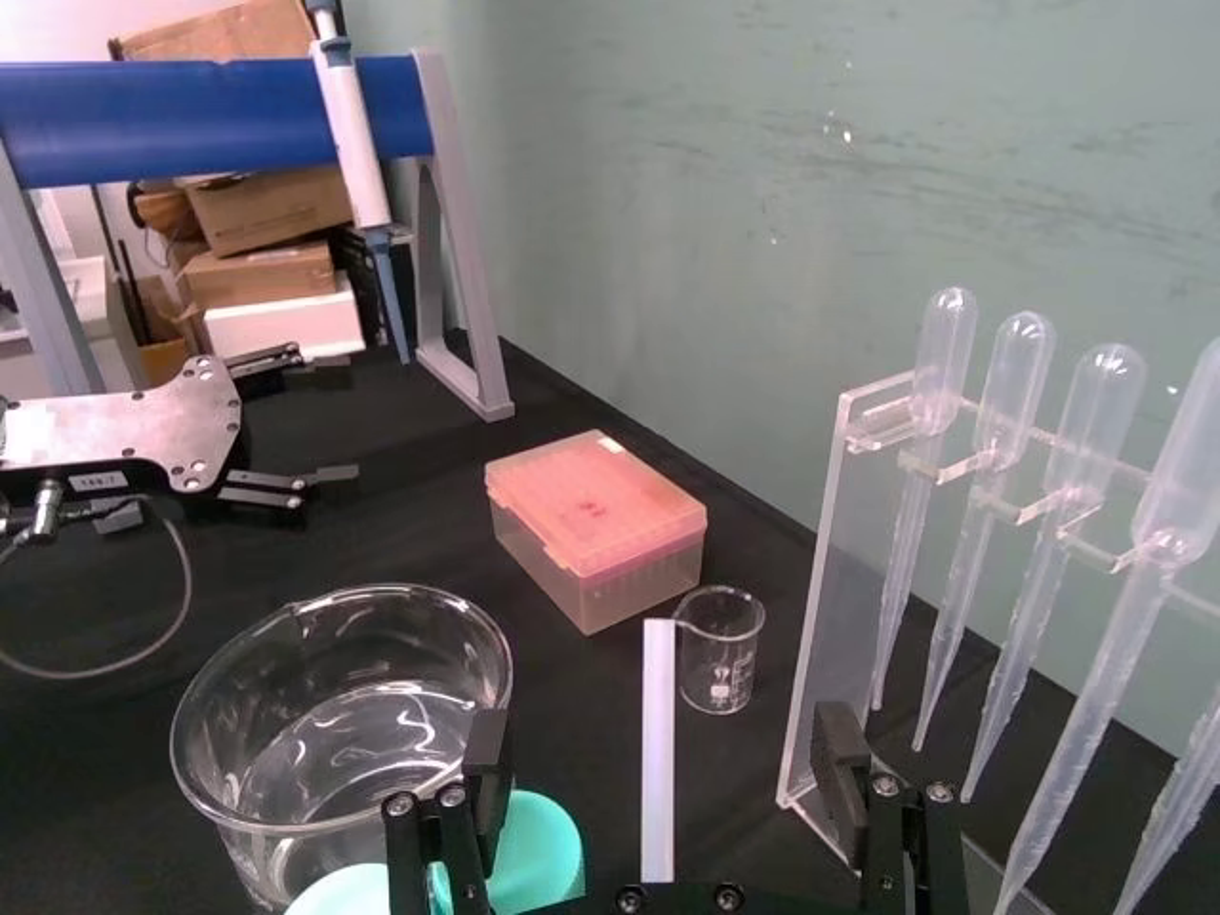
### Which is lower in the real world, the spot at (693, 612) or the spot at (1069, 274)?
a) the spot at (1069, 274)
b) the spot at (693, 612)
b) the spot at (693, 612)

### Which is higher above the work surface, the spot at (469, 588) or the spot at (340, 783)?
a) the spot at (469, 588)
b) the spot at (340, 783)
b) the spot at (340, 783)

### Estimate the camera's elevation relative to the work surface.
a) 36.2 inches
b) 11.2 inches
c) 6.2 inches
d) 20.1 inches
b) 11.2 inches

